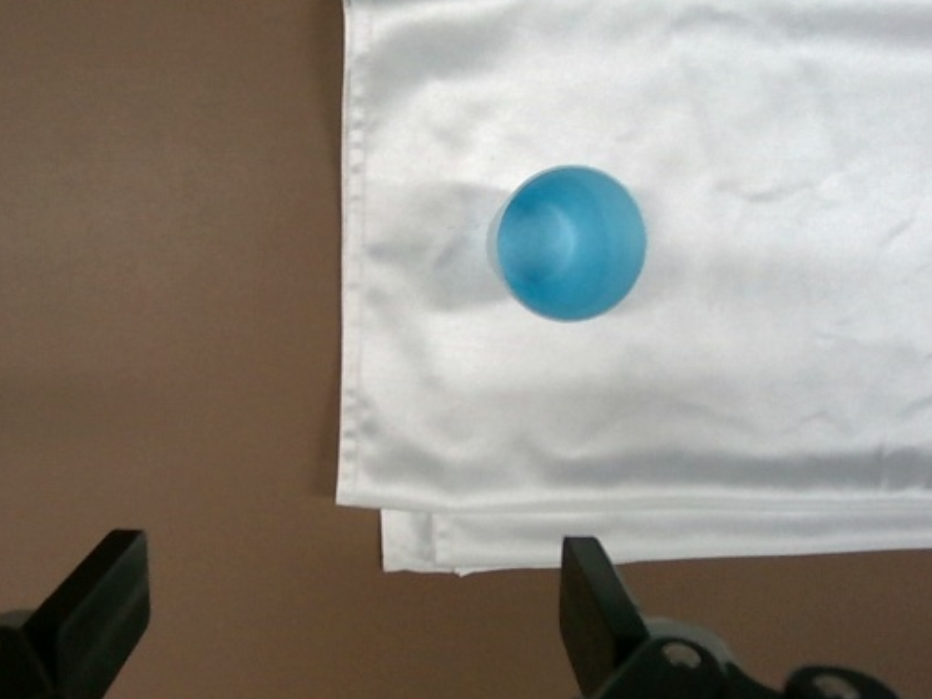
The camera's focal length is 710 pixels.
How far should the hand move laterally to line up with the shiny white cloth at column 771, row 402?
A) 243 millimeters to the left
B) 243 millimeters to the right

B)

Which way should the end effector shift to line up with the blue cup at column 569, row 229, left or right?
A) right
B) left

A)

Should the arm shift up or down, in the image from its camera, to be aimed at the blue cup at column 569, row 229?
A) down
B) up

B)

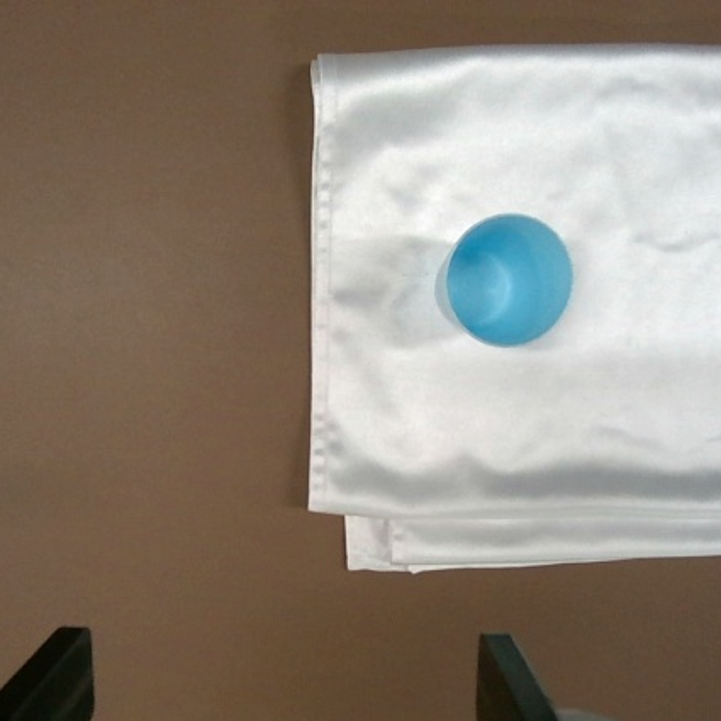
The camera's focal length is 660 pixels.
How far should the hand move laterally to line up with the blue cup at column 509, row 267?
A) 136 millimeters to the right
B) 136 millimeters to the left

A)

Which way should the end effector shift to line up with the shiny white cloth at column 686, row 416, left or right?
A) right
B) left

A)

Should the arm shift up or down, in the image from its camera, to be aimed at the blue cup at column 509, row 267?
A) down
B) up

B)

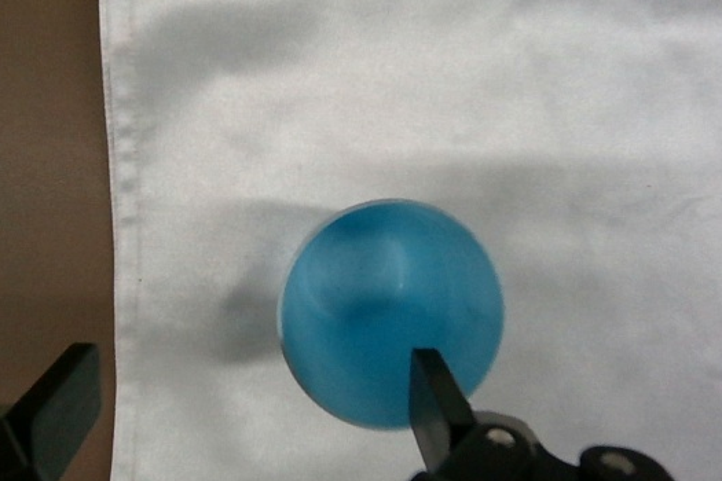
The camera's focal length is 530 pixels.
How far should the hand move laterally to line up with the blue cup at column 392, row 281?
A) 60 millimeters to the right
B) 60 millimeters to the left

A)

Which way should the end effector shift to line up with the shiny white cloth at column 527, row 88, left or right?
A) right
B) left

A)

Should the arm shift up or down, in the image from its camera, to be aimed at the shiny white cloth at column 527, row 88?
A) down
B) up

B)

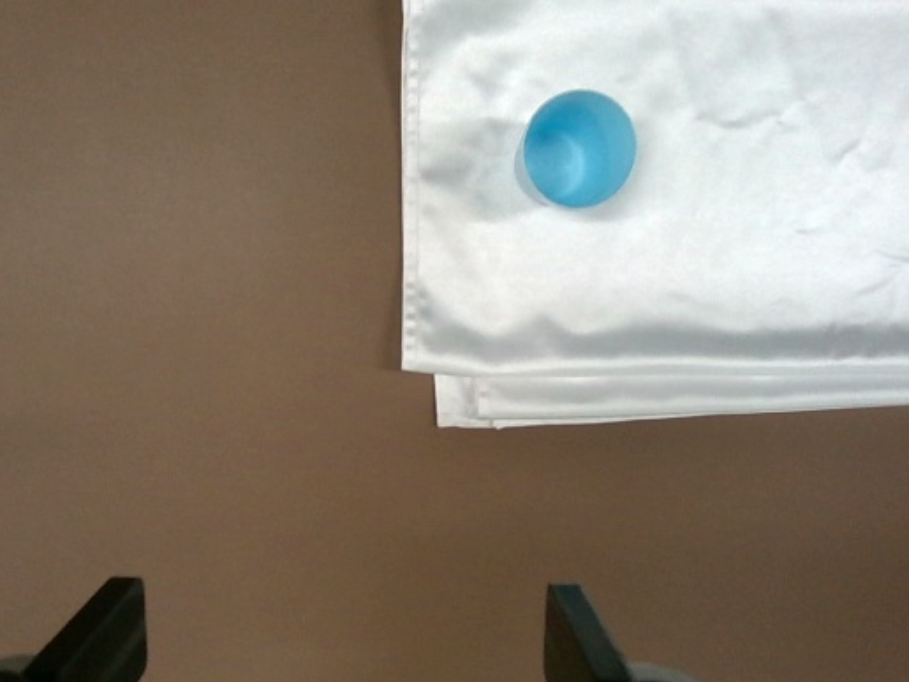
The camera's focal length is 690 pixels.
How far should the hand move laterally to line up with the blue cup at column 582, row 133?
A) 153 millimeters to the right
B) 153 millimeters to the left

A)

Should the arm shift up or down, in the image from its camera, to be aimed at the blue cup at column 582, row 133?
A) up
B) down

A)

